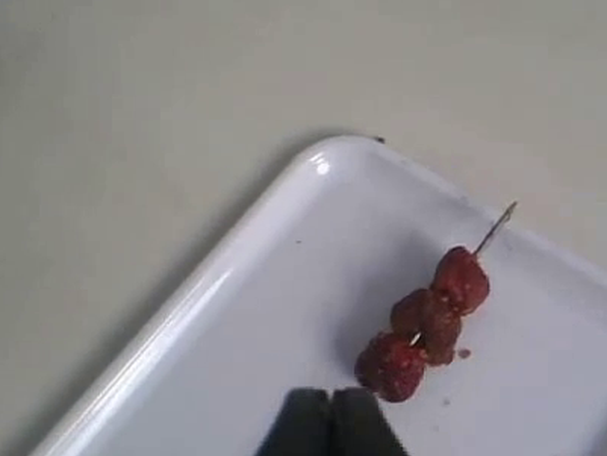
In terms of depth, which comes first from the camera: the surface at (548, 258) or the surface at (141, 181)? the surface at (548, 258)
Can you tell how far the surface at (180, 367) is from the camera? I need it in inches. 13.1 inches
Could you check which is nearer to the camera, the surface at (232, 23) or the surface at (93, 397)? the surface at (93, 397)
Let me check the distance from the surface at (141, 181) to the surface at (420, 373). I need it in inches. 7.0 inches
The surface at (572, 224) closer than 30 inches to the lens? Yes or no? yes
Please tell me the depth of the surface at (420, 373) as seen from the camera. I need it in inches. 11.6 inches
